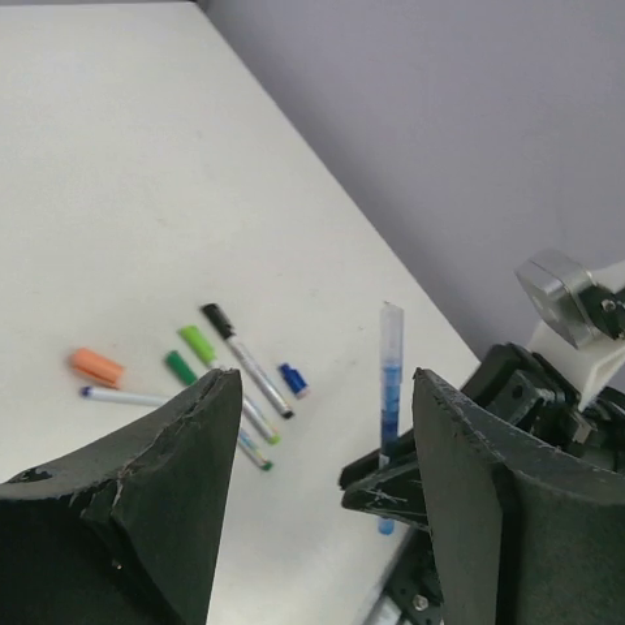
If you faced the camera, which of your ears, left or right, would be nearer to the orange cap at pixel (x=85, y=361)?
Right.
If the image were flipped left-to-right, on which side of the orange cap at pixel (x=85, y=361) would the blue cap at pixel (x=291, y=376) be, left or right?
Left.
